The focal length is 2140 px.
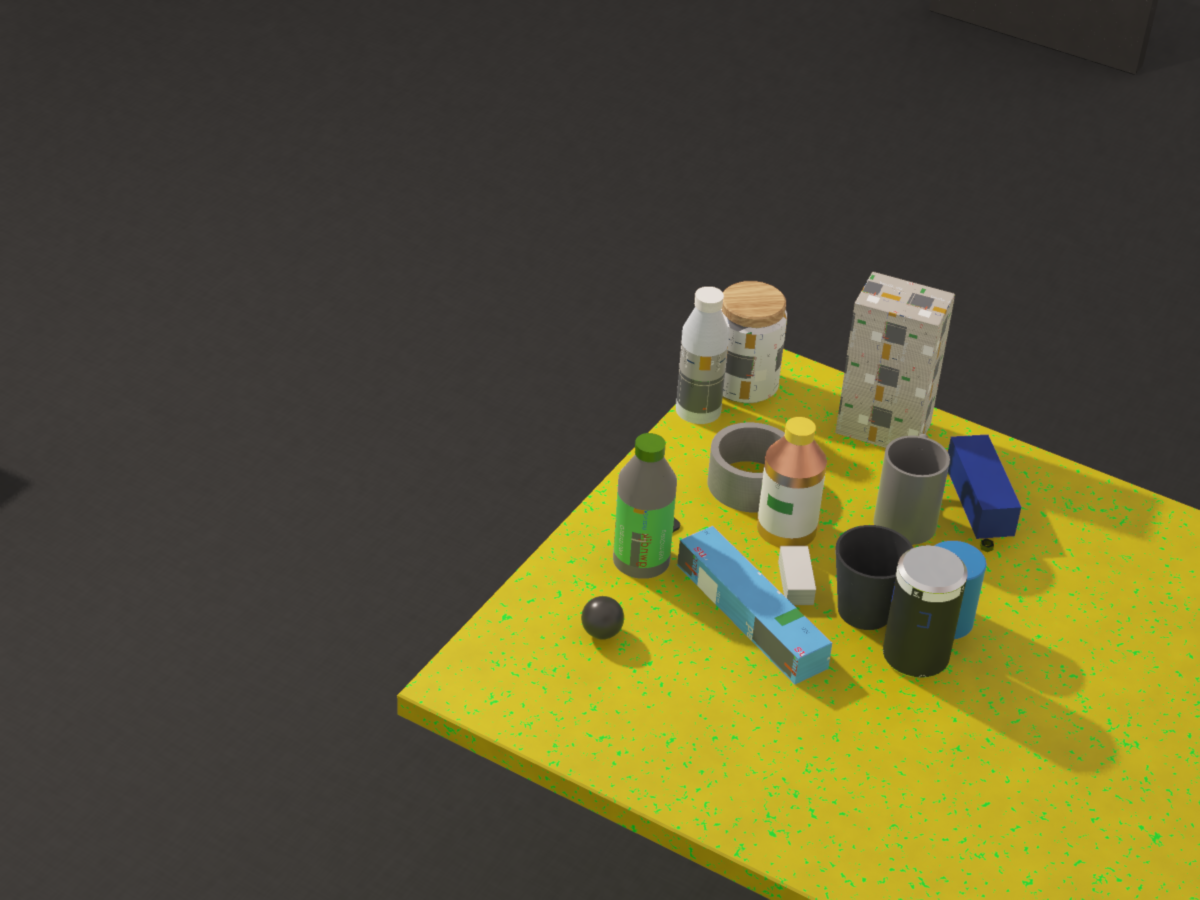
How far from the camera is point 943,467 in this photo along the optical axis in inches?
87.24

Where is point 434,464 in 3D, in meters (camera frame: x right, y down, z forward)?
(-0.257, 0.023, 3.317)

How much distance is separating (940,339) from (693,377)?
0.270m

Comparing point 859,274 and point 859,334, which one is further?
point 859,274

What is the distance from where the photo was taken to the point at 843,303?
12.130 feet

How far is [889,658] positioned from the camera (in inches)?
82.21

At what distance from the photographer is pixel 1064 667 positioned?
2.107 m

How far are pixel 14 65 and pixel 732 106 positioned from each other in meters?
1.410

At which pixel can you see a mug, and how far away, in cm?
(912, 487), 218.6 cm

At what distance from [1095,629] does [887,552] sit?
0.738 ft

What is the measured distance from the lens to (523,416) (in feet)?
11.215

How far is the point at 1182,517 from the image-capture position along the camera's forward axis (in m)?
2.289

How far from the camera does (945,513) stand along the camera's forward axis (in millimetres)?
2277

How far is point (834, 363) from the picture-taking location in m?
3.564

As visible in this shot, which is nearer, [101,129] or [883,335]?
[883,335]

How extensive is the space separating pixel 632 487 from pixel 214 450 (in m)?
1.364

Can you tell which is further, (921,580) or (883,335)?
(883,335)

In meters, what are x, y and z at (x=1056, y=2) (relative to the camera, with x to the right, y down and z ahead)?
(0.932, -0.914, 4.360)

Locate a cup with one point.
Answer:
(867, 574)
